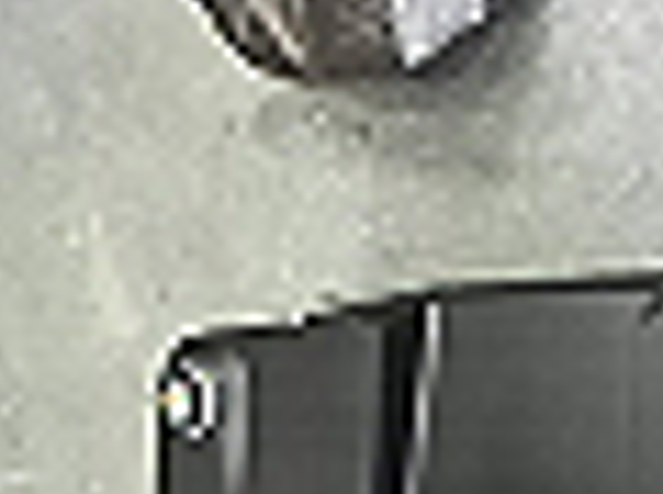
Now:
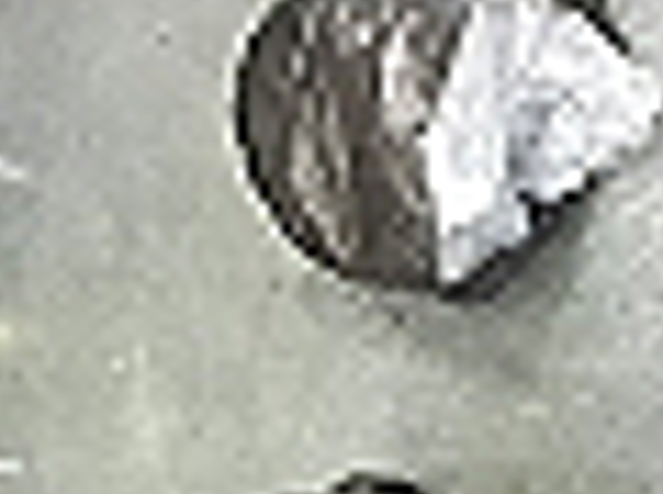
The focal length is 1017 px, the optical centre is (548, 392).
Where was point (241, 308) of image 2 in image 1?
[196, 156]
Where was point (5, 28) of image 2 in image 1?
out of view
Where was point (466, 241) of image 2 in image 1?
[422, 11]
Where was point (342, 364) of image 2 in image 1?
[308, 194]
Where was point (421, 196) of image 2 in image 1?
out of view
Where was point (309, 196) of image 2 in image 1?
out of view
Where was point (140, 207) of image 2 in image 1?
[75, 71]
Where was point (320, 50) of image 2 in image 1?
out of view
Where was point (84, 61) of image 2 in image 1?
out of view
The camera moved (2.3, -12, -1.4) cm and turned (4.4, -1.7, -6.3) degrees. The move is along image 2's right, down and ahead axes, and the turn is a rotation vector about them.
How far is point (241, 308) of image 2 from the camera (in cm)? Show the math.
Same point in image 1: (196, 156)
Lens distortion: small
With the camera's turn undone = (196, 156) rotated by (-4.4, 1.7, 6.3) degrees = (258, 204)
Disparity in y = 204 - 308 = -104 px
Pixels from centre = 204 - 392 = -188 px
Depth = (focal length × move down - pixels from centre × move ahead) / disparity = (1017 × (-12) - (-188) × (-1.4)) / (-104) = (-12204 - 263.2) / (-104) = -12467.2 / (-104) = 119.9 cm
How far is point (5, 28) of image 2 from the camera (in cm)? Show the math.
Same point in image 1: out of view, so can't triangulate
Depth by eye ≈ 152.9 cm
